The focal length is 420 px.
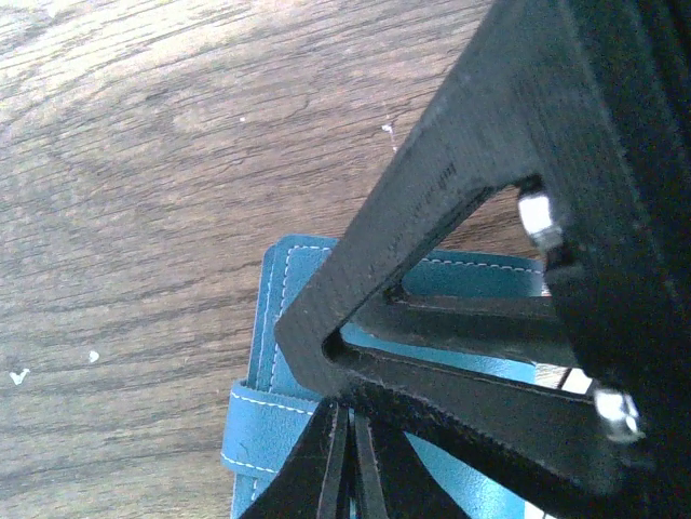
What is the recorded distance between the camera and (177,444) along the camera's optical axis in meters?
0.132

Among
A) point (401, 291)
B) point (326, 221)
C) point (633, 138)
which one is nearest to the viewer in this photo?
point (633, 138)

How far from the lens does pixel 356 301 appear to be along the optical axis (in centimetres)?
6.7

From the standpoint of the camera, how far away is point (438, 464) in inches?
4.09

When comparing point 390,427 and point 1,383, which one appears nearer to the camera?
point 390,427

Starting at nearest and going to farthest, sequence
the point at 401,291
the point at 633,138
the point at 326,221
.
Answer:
the point at 633,138, the point at 401,291, the point at 326,221

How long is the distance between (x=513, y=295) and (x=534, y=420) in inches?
2.45

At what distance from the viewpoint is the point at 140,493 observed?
0.431 feet

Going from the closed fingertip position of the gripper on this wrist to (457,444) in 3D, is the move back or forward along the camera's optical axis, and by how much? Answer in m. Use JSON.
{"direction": "back", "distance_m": 0.032}

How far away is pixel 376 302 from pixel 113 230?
0.096 m

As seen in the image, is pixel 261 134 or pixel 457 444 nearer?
pixel 457 444

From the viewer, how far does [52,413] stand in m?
0.137

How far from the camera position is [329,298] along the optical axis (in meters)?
0.072

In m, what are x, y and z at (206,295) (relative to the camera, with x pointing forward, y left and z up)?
(0.135, 0.046, -0.010)

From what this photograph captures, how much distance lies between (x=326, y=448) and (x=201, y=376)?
0.080 m

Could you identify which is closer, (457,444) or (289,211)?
(457,444)

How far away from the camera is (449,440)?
0.209 ft

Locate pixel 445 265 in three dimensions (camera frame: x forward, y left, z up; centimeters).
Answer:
(11.9, -2.7, -0.1)

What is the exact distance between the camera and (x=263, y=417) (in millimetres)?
108

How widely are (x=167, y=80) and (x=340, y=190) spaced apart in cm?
7.3

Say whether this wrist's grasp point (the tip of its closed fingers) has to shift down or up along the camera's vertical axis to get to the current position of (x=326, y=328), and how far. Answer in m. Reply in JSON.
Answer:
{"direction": "up", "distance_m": 0.023}

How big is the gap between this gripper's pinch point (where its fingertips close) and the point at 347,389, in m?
0.020

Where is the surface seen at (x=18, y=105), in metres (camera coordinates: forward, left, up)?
(0.151, 0.119, 0.057)

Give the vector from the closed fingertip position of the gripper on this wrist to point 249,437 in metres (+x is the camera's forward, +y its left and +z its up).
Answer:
(0.014, 0.026, -0.010)

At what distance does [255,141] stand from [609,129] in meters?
0.123

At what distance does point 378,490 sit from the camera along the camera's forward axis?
0.056m
